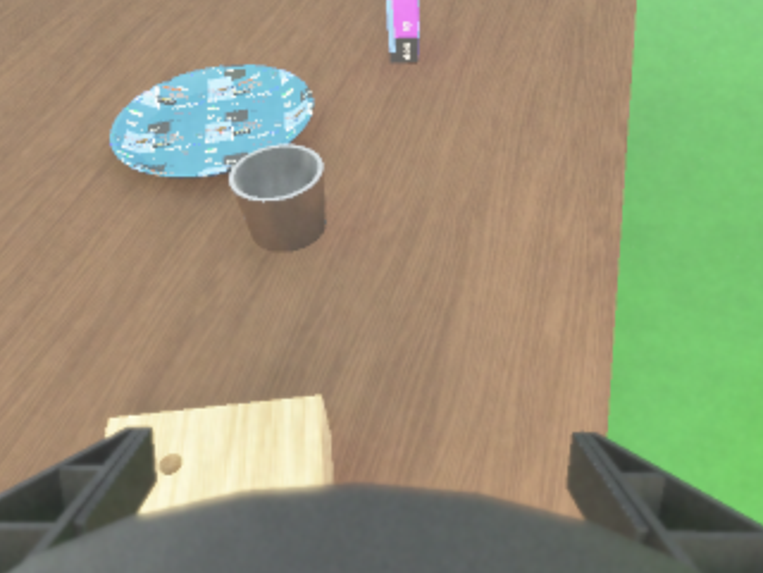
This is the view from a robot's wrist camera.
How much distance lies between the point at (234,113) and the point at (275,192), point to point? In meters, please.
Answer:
0.141
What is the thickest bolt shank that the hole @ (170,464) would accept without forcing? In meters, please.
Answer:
0.012
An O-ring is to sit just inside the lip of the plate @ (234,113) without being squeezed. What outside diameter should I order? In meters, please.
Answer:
0.163
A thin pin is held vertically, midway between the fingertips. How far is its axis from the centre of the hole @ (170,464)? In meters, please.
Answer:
0.143
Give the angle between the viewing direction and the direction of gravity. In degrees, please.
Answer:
46
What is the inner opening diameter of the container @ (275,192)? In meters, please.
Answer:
0.057
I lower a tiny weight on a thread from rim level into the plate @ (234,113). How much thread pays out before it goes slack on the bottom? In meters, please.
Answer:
0.011
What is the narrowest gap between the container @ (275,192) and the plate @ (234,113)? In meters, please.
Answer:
0.039
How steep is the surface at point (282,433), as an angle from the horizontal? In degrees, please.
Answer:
0
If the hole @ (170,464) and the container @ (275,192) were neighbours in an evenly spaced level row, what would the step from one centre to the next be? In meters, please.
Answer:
0.216
